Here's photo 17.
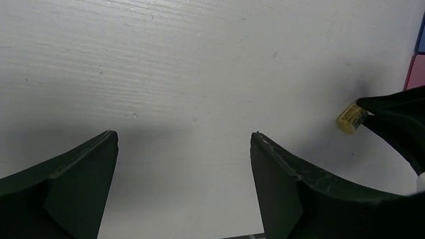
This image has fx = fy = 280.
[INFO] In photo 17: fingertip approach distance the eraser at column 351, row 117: 11.0 centimeters
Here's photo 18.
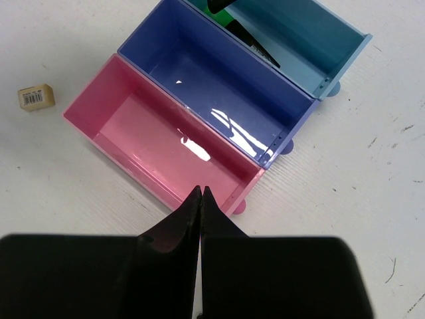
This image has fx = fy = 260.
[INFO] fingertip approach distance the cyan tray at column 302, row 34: 19.6 centimeters
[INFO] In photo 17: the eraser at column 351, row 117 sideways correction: right: 18.5 centimeters
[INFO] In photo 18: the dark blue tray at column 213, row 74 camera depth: 29.3 centimeters
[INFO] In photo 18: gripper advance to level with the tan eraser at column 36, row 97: 15.4 centimeters
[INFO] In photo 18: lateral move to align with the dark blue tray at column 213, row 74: right: 0.5 centimeters
